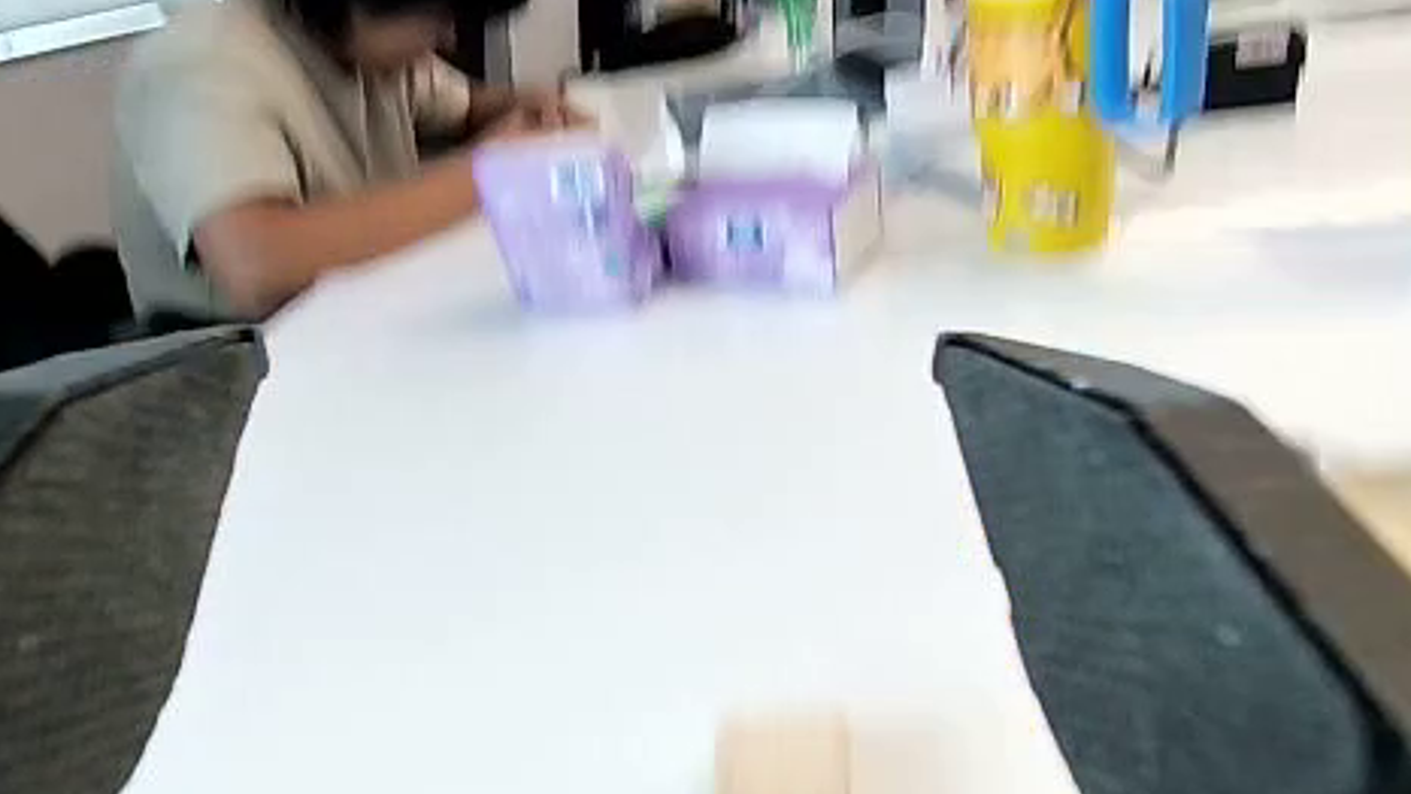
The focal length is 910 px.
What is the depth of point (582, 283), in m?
0.607
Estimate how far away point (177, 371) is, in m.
0.079
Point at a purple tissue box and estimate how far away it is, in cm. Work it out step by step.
Pixel: (558, 198)
Endpoints: (541, 144), (600, 307)
Apparent size = sqrt((600 - 541)^2 + (307 - 144)^2) = 173 px
Physical size ≈ 11.4 cm
Distance from the camera = focal length * physical size / apparent size = 910 * 11.4 / 173 = 60.0 cm
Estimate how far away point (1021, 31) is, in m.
0.503
